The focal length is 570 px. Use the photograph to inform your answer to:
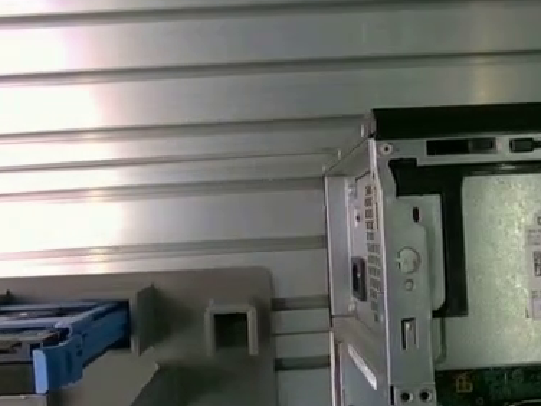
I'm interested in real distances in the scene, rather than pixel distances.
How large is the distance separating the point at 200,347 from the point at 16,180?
16.5cm

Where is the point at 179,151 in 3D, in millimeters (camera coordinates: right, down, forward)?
(-61, -34, 381)

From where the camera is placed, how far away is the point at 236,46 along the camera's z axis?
385 millimetres

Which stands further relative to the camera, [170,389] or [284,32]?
[284,32]

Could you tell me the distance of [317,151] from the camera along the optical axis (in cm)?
38.3

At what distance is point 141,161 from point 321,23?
153 mm

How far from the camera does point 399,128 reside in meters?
0.21

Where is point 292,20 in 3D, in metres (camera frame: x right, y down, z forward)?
(0.015, -0.123, 0.387)

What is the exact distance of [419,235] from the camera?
20.8cm

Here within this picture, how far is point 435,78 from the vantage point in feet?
1.27

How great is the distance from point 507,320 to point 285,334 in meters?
0.18

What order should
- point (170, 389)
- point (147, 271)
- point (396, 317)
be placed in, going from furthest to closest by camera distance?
point (147, 271)
point (170, 389)
point (396, 317)

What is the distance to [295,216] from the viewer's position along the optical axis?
0.38 m

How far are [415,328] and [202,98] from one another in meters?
0.23

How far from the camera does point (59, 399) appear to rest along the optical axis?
36.2cm

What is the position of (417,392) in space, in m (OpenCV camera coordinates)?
(0.053, 0.069, 0.204)

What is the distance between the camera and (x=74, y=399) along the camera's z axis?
36.2cm

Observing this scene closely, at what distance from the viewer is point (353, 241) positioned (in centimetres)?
35.3

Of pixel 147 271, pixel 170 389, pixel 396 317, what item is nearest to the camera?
pixel 396 317

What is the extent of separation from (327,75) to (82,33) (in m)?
0.17

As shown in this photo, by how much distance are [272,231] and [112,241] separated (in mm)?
106

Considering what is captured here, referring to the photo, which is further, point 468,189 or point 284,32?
point 284,32

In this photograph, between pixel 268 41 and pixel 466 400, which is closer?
pixel 466 400
